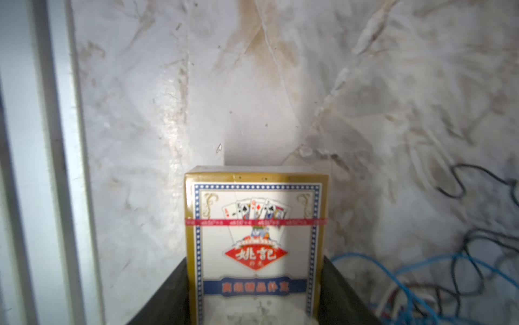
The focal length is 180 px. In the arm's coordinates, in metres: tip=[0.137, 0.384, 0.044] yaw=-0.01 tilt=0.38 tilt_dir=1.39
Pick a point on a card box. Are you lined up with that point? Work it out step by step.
Card box: pixel (255, 239)
Where the gripper would land: (256, 265)
Gap right in the picture ~ -0.001 m
Gap up in the picture ~ 0.022 m
Picture right, in the arm's axes = (cos(yaw), sin(yaw)) = (cos(-0.01), sin(-0.01)) = (1.000, -0.010)
Picture up, in the arm's axes = (-sin(yaw), cos(yaw)) = (0.010, 1.000)
Move = gap right * picture right + gap up * picture up = -0.001 * (1.000, -0.010) + 0.022 * (0.010, 1.000) = (-0.001, 0.022) m
Goal = tip + move = (0.137, 0.384) + (-0.001, 0.022) = (0.136, 0.406) m
Distance to move = sqrt((-0.001)**2 + 0.022**2) = 0.022 m
Lined up (within 0.02 m)? 0.022 >= 0.02, so no
